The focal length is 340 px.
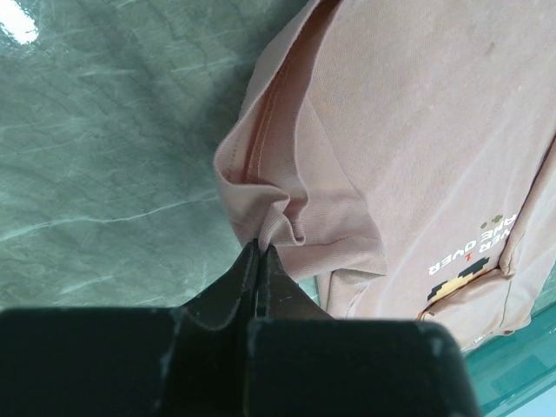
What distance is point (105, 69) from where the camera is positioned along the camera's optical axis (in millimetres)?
126

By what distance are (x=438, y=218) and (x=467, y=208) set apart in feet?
0.11

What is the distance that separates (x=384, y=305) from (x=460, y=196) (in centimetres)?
12.9

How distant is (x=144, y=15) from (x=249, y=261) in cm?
9.5

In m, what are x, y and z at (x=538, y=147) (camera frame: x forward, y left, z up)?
(0.273, -0.212, 0.051)

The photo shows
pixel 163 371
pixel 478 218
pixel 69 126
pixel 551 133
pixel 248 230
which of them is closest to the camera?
pixel 163 371

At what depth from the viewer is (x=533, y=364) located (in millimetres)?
743

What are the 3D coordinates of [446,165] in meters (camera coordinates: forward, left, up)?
(0.238, -0.119, 0.032)

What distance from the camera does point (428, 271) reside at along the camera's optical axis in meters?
0.33

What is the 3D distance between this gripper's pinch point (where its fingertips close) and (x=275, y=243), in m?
0.008

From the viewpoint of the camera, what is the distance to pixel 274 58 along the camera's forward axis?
13.6cm

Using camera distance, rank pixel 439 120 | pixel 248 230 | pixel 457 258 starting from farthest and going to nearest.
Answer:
pixel 457 258 → pixel 439 120 → pixel 248 230

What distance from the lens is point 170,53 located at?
13.1 centimetres

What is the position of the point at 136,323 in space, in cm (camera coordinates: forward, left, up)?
(3.3, 1.4, -1.1)

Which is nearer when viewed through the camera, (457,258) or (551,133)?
(551,133)

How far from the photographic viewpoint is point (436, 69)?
0.18m

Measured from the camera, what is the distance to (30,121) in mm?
127

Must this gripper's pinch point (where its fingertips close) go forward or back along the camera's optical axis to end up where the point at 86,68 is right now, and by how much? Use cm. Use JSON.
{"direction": "back", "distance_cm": 2.6}

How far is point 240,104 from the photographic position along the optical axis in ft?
0.51

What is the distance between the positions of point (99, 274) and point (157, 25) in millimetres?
130

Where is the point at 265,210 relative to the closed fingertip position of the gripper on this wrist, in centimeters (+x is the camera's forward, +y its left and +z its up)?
(1.0, -0.1, 1.8)

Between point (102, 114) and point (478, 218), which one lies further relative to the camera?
point (478, 218)

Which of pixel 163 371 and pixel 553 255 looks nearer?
pixel 163 371

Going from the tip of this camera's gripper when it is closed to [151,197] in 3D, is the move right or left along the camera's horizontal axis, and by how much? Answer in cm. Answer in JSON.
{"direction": "left", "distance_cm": 5.6}

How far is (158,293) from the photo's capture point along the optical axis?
0.687 ft
